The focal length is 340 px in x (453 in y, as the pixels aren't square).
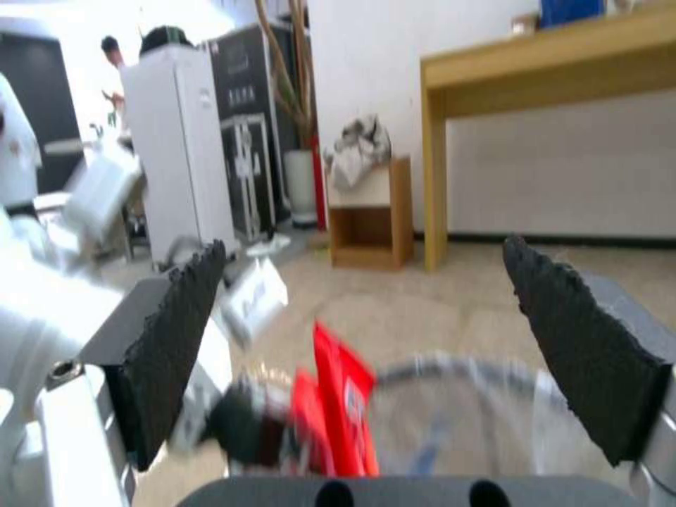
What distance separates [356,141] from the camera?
5.734ft

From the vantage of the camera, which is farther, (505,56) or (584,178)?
(584,178)

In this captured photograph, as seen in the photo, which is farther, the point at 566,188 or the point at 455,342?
the point at 566,188

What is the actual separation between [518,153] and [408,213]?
2.099 feet

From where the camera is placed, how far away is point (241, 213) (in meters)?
2.530

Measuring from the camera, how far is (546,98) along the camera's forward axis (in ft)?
5.534

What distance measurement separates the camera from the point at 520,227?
1893mm

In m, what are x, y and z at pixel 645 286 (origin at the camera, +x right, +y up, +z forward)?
(1.202, -0.099, 1.333)

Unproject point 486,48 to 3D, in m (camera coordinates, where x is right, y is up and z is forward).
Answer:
(0.625, 0.653, 1.444)

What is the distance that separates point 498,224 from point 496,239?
61 millimetres

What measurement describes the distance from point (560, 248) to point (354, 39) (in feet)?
4.820

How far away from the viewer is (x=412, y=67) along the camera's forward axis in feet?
6.460

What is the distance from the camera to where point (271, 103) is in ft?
8.865

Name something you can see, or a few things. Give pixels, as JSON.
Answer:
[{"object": "wrapper", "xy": [338, 415]}]

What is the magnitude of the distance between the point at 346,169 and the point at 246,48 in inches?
61.85

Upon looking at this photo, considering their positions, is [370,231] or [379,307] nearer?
[379,307]

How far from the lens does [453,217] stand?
207.9 cm

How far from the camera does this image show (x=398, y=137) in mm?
2083
